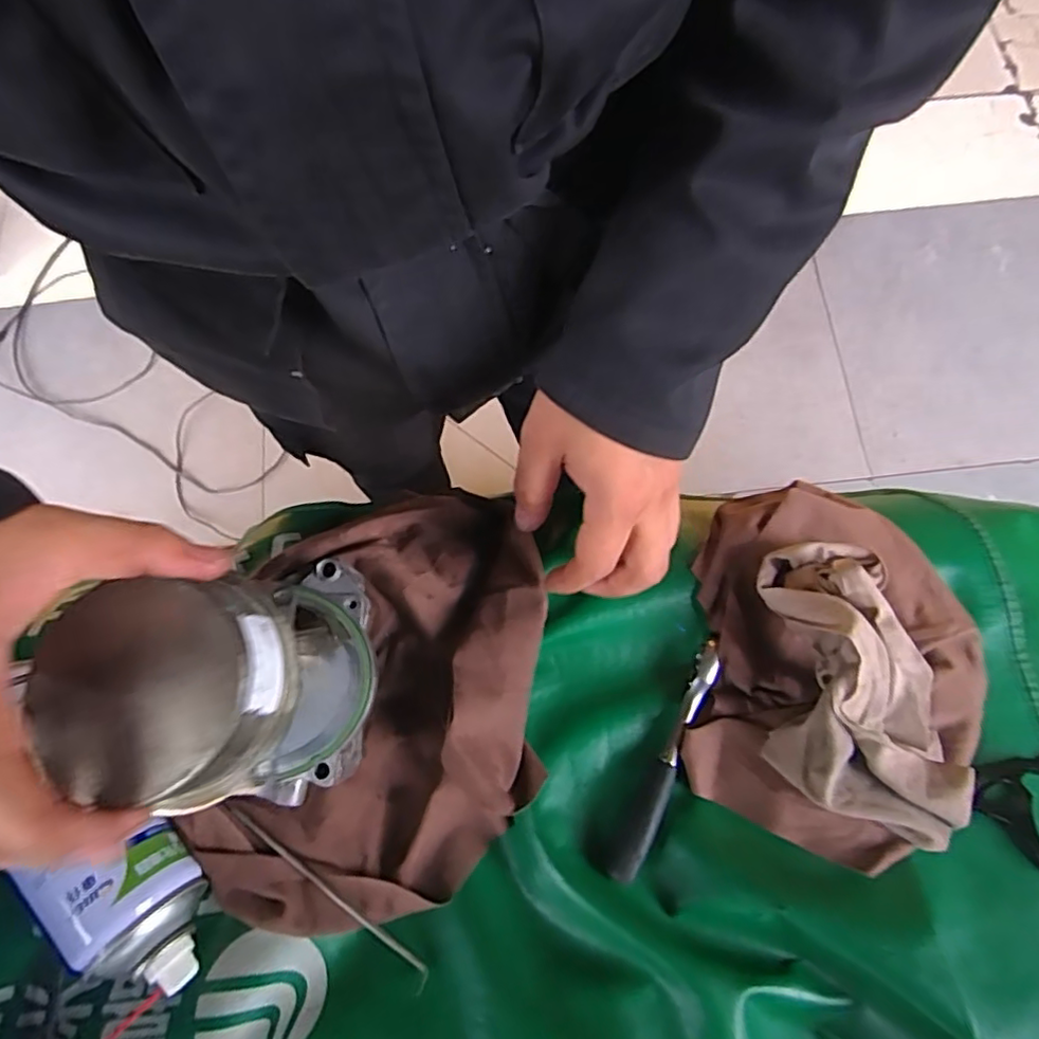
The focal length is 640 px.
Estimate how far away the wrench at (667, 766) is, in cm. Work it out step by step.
Edges: (718, 647), (613, 880)
Real span across the view ~ 14.3 cm
Apparent span = sqrt((718 - 613)**2 + (880 - 647)**2) = 256 px
Depth = focal length * real span / apparent span = 640 * 14.3 / 256 = 35.8 cm
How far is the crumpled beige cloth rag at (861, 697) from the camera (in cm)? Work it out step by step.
Edges: (861, 547), (861, 821)
Real span across the view ~ 14.8 cm
Apparent span = 821 - 547 = 274 px
Depth = focal length * real span / apparent span = 640 * 14.8 / 274 = 34.6 cm
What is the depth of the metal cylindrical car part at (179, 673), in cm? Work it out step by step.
Edges: (22, 691), (376, 691)
Real span across the view ~ 16.0 cm
Apparent span = 376 - 22 = 354 px
Depth = focal length * real span / apparent span = 640 * 16.0 / 354 = 28.9 cm
